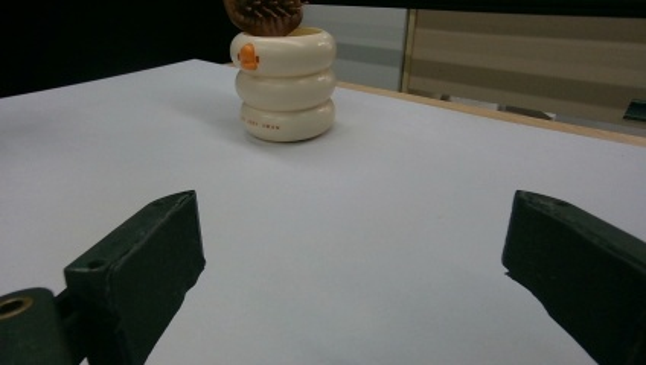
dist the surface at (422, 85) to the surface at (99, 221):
149.3 cm
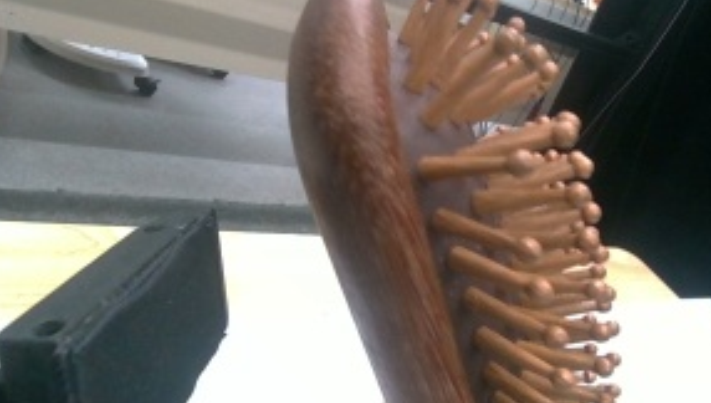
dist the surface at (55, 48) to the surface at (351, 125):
186.8 cm
